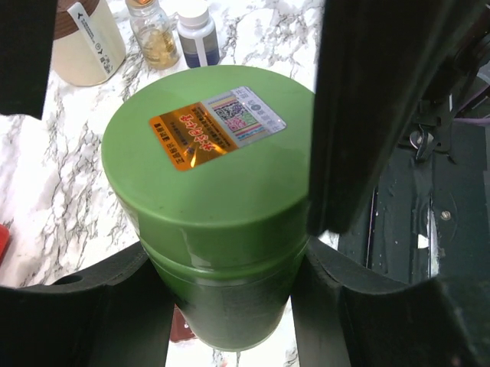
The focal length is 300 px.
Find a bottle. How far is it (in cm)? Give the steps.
Pixel: (196, 28)
Edge pixels: (179, 35), (215, 30)
Span in pixels = √((215 - 179)² + (35 - 30)²) = 36 px
Physical span ≈ 4.7 cm
Depth = focal length · physical span / span in pixels = 300 · 4.7 / 36 = 39.2 cm
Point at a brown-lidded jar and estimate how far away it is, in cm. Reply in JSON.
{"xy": [89, 50], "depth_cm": 38.8}
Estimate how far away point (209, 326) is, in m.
0.101
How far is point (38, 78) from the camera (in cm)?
8.4
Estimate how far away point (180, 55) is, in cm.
45.6
